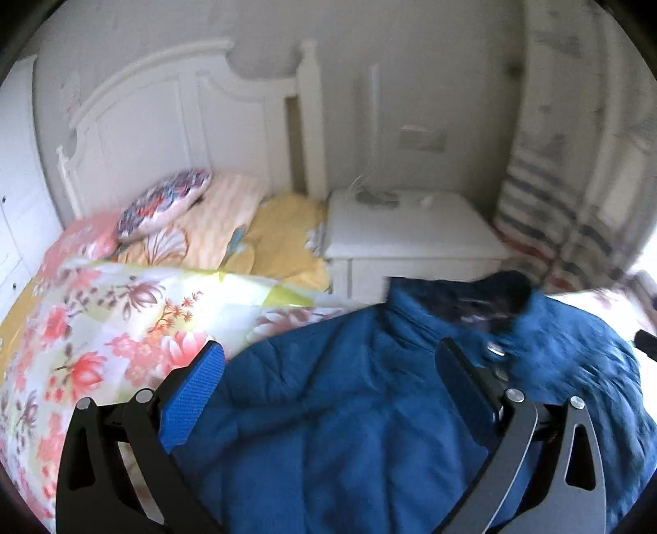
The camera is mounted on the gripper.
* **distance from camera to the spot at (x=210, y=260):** 22.6 inches
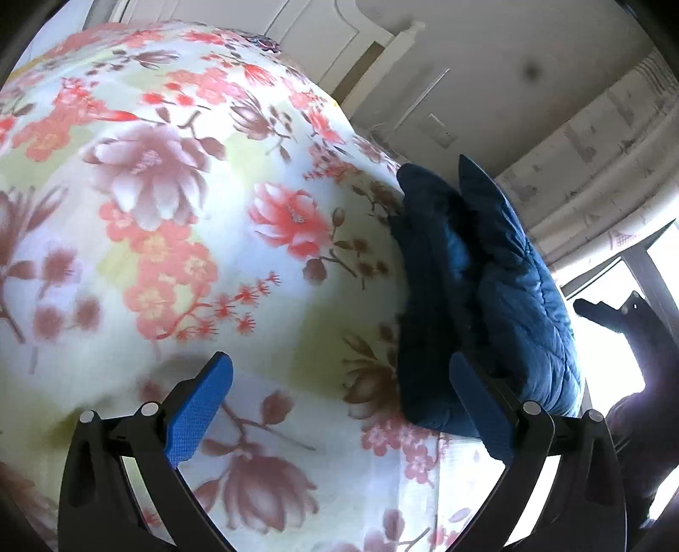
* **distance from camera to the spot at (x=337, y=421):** 5.2 inches
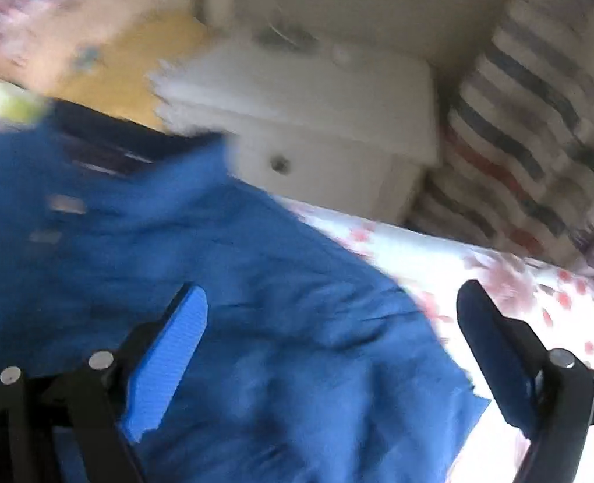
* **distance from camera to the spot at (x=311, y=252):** 8.5 inches
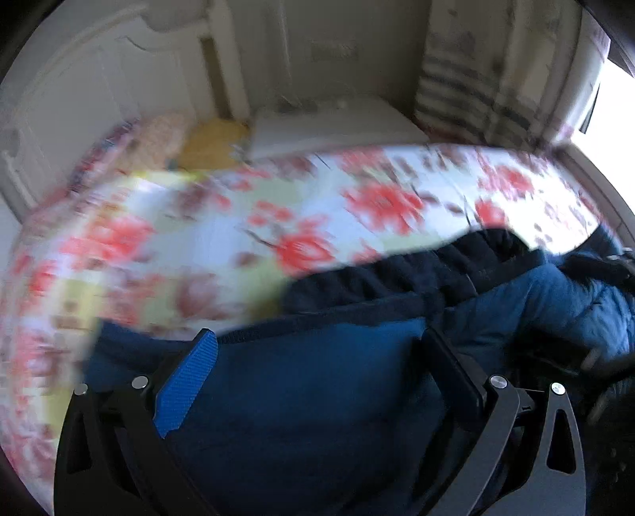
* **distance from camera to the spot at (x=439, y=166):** 10.4 inches
